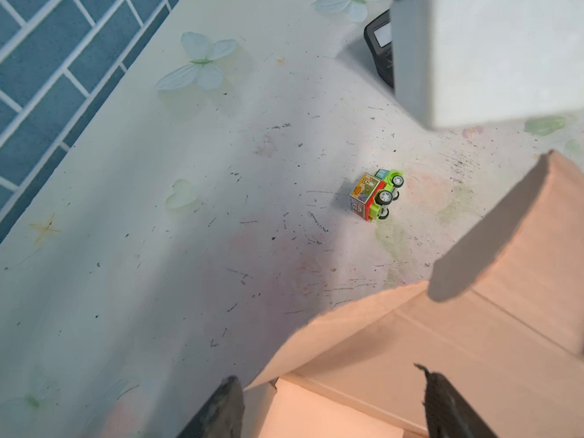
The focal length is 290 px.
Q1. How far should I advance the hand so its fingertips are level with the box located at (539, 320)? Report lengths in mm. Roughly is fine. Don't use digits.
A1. five millimetres

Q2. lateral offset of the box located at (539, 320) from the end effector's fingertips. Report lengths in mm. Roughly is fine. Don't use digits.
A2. sixty-five millimetres to the right

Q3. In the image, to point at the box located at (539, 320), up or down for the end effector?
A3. up

